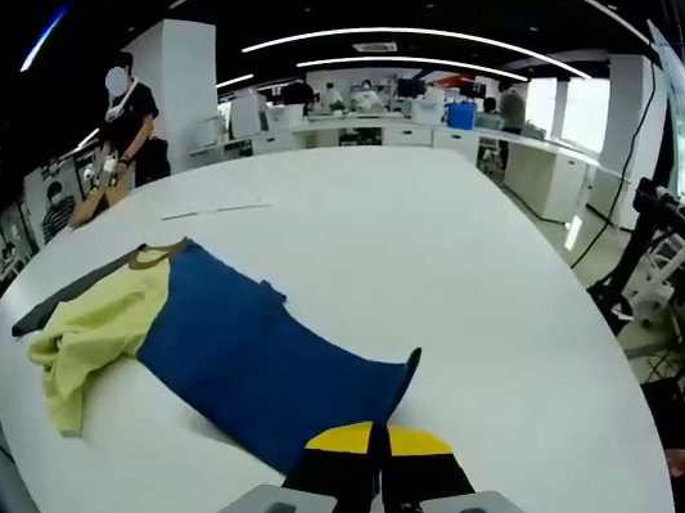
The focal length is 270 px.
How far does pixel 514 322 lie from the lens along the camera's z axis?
7.86 inches

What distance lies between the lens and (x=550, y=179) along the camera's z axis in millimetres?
2005

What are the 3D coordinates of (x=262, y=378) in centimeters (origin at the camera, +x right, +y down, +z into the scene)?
(-5.8, 8.3, 17.2)

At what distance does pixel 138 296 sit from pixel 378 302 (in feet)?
0.968

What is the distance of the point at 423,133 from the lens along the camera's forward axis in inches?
80.62

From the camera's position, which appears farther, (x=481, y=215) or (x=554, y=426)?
(x=481, y=215)

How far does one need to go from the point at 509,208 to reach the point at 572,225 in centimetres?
273.2

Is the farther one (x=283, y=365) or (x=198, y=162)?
(x=198, y=162)

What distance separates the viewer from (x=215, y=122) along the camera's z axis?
244.5 centimetres

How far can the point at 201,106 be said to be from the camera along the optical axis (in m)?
2.651

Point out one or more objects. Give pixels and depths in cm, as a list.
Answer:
- white table (464, 300): 23.0 cm
- garment (252, 364): 18.3 cm

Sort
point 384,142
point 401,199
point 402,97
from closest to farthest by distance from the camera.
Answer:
point 401,199 → point 384,142 → point 402,97

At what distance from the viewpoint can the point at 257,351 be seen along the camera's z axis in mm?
193

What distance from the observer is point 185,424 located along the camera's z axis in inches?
5.65

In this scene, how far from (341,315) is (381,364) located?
0.064 meters

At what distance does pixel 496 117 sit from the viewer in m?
2.282

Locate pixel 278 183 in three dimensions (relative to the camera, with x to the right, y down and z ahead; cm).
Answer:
(-15.0, -17.2, 60.7)

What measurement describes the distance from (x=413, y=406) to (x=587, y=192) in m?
3.720
